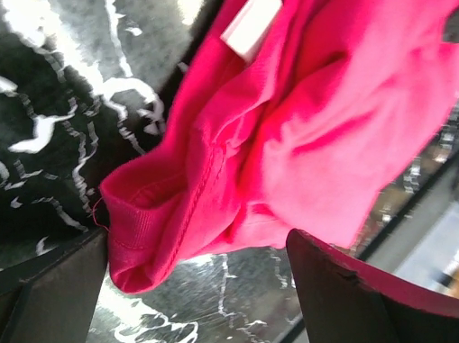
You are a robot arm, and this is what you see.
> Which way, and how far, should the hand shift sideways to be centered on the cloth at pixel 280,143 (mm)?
It's 38 millimeters to the right.
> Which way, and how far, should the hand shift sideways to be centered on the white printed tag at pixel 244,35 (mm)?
It's 19 millimeters to the right.
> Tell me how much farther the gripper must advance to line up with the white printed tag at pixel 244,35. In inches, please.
Something like 1.9 inches.
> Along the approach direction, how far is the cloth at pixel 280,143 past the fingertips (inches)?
1.4 inches.
